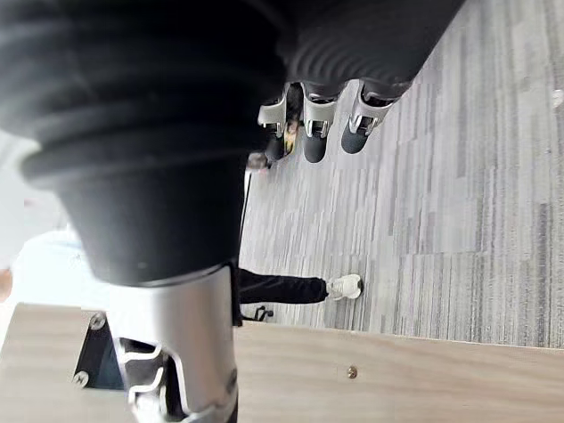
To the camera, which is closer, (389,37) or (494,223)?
(389,37)

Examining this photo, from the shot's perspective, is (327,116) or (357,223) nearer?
(327,116)

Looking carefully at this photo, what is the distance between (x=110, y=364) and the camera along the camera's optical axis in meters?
0.181

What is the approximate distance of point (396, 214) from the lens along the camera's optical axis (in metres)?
1.269

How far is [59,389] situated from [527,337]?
37.69 inches

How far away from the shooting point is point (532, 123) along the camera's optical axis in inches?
32.57

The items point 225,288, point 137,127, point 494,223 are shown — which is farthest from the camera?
point 494,223

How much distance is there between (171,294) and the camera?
0.203ft

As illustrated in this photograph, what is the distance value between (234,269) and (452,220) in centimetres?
111.3

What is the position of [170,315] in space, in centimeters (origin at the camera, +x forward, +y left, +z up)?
(6.2, 2.7, -2.5)

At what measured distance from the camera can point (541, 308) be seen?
68.1 centimetres

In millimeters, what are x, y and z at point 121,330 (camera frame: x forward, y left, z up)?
(63, 39, -29)

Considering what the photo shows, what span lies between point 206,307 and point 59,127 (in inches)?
1.90

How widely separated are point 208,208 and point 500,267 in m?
1.000

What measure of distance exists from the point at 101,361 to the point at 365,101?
240mm

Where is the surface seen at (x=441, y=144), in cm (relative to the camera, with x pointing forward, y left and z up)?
(113.3, -64.7, 27.1)

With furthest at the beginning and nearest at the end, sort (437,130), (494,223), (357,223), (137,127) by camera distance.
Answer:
(357,223) > (437,130) > (494,223) > (137,127)

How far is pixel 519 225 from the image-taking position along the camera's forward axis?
2.588 feet

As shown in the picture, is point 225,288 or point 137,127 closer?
point 137,127

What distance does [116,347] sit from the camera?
6.5cm

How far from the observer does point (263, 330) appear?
238 millimetres

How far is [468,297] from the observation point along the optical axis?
85.8 centimetres

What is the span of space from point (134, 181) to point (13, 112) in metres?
0.023
